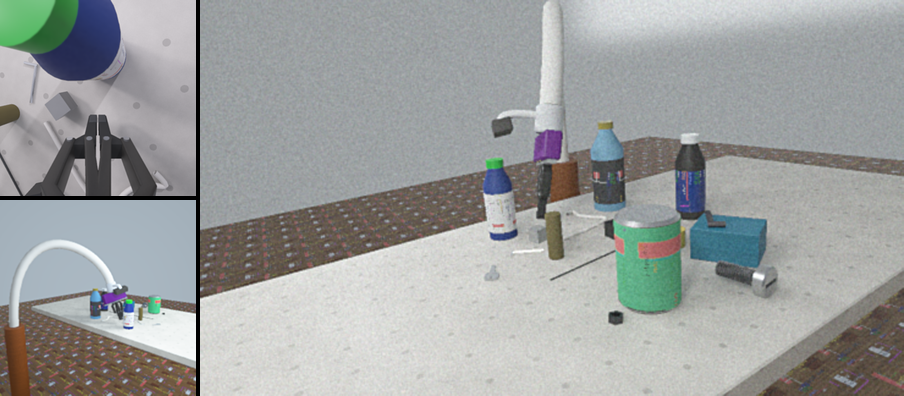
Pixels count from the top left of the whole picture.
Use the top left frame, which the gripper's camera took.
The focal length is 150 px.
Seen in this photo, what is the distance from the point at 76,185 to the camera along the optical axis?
200 mm

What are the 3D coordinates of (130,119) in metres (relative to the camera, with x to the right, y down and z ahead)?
(0.037, 0.025, 0.173)

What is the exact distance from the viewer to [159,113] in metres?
0.166

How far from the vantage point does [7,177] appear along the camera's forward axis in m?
0.225

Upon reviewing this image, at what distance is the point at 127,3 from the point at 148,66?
0.070 metres

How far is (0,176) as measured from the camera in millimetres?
228

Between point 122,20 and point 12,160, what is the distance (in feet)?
0.789

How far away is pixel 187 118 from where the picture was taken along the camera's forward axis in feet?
0.525

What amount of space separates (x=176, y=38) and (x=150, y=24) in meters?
0.029

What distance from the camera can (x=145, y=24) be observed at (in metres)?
0.157

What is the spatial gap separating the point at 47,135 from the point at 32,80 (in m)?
0.075

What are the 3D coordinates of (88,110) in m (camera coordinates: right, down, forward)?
(-0.011, 0.016, 0.183)

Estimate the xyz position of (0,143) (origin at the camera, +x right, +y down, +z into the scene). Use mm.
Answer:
(-146, 68, 220)

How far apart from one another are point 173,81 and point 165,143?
2.71 inches

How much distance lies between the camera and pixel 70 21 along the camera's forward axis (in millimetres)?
45

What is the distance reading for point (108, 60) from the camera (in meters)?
0.075

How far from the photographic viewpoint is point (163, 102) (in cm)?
16.3
